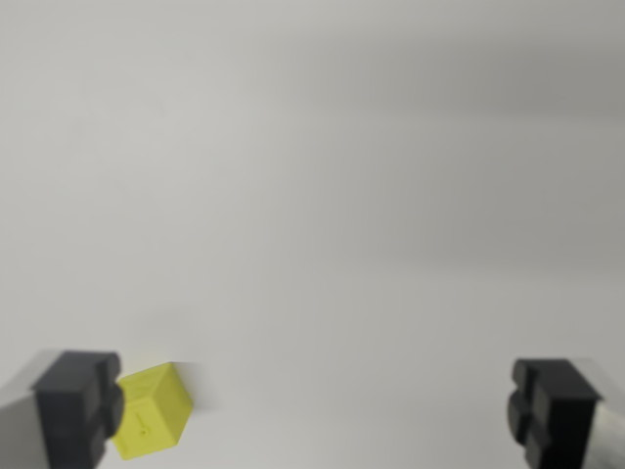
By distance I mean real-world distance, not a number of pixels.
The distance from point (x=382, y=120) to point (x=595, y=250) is 22.1 cm.
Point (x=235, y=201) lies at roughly 42.9 cm from the camera.
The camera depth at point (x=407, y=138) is 41.0 cm.
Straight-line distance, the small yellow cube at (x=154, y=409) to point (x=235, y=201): 19.4 cm.
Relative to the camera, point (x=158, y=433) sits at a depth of 44.1 cm.
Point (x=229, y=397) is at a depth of 48.8 cm.
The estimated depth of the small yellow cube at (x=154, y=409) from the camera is 43.3 cm.
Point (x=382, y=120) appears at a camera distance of 40.7 cm.
